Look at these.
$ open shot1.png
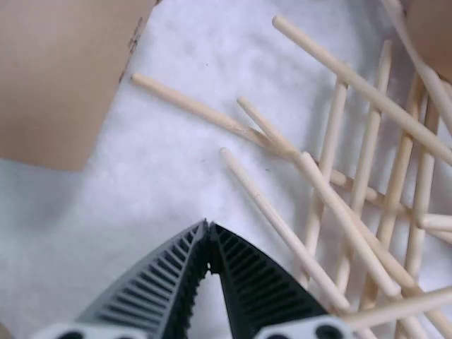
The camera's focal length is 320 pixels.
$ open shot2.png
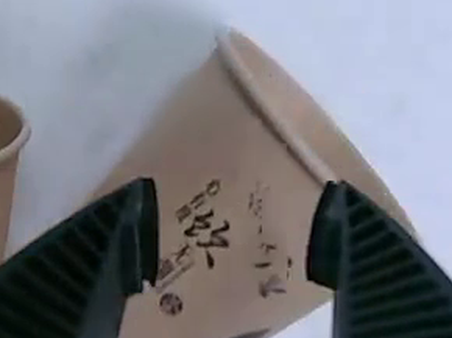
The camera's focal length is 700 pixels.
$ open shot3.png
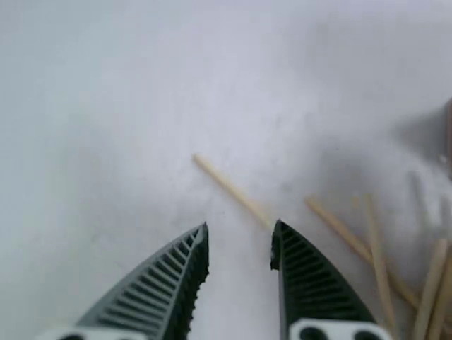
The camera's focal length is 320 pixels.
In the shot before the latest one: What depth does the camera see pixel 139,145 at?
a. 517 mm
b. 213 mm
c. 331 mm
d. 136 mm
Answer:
b
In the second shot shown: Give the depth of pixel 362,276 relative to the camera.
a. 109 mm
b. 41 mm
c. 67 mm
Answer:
a
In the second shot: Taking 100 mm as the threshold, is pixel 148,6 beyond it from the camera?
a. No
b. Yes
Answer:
b
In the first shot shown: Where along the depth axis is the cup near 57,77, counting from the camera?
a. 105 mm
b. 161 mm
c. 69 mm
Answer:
a
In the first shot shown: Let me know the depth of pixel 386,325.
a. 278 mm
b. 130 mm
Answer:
b
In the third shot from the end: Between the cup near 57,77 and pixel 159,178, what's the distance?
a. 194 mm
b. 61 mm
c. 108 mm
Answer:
b
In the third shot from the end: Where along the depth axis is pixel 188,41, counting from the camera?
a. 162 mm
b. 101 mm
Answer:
a
